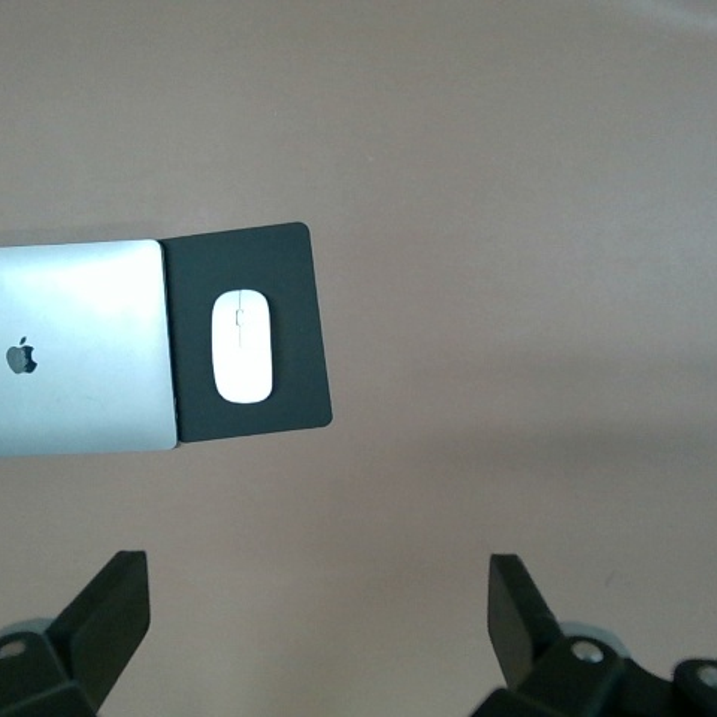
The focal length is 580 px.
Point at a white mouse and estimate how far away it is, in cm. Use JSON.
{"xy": [241, 309], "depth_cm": 57.2}
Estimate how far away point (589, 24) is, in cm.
56.0
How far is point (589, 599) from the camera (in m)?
0.621
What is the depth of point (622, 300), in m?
0.588
